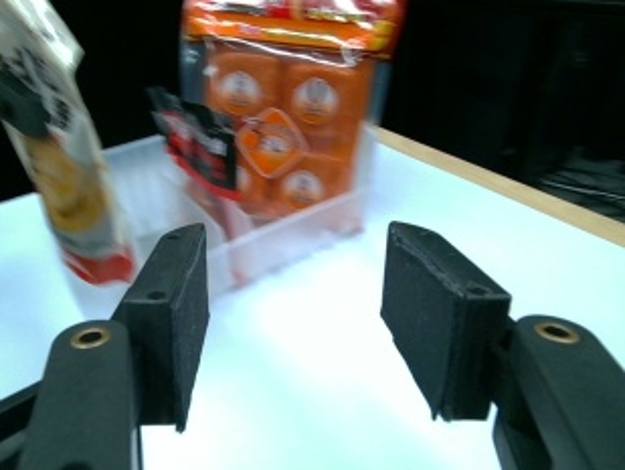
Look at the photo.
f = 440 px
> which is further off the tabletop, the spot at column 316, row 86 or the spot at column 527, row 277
spot at column 316, row 86
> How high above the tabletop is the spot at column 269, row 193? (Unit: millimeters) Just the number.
42
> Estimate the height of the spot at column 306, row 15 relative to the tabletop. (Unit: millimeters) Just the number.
184
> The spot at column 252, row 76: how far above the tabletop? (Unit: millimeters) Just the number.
140
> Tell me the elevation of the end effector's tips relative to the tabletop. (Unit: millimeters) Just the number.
174
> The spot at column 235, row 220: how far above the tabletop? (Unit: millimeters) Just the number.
61
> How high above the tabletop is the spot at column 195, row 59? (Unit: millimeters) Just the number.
153
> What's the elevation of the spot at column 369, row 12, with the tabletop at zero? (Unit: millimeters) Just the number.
184
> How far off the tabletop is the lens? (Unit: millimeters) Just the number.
244
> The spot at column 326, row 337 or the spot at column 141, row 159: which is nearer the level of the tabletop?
spot at column 326, row 337
